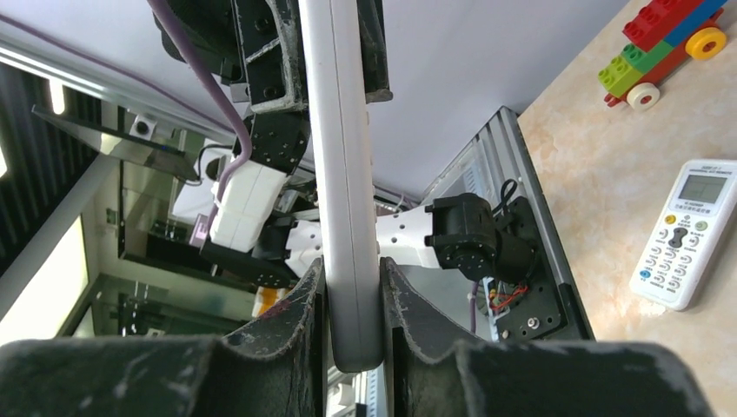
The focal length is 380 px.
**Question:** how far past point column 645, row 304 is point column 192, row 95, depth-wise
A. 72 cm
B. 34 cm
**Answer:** B

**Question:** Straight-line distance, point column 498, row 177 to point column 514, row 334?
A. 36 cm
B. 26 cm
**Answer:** B

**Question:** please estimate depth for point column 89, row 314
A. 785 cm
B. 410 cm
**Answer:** B

